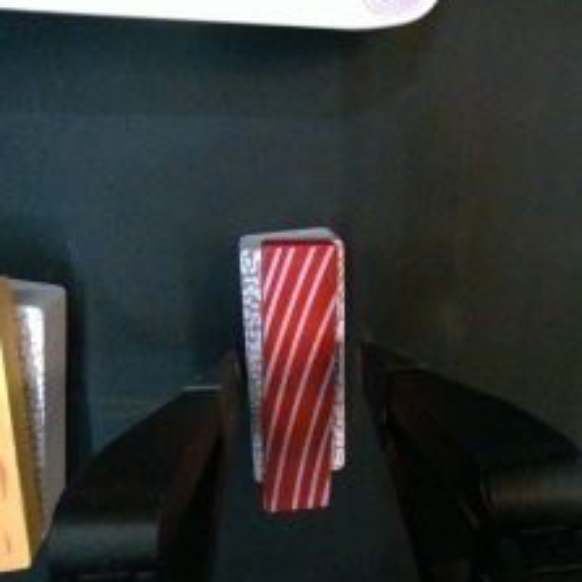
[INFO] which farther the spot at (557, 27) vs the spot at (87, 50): the spot at (557, 27)
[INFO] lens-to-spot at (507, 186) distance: 7 inches
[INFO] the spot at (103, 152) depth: 6 inches
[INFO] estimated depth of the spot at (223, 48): 6 inches
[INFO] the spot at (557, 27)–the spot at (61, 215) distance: 8 inches
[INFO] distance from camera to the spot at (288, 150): 6 inches
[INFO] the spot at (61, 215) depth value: 6 inches
